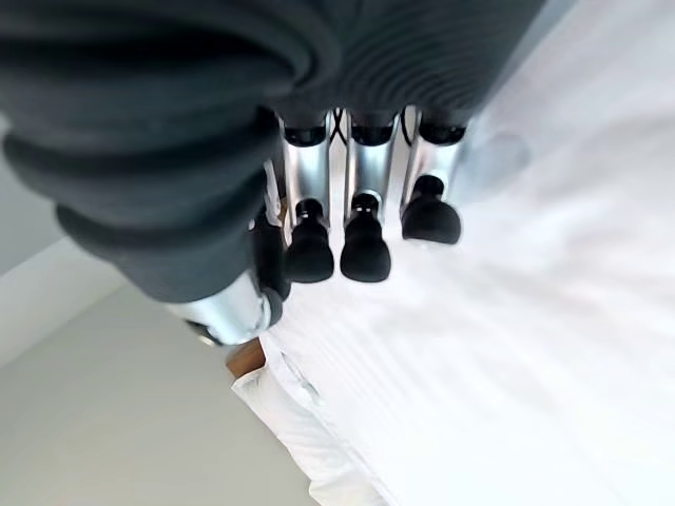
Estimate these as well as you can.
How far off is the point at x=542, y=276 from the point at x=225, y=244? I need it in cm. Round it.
15
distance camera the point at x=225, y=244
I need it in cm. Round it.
7
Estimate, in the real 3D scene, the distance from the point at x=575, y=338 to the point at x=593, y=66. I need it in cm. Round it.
12
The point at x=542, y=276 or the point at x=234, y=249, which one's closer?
point at x=234, y=249
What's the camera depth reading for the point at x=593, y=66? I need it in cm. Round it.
11
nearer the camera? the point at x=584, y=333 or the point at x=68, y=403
point at x=584, y=333
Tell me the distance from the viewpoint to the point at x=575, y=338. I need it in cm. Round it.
16
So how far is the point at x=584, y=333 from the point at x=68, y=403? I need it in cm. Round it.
135
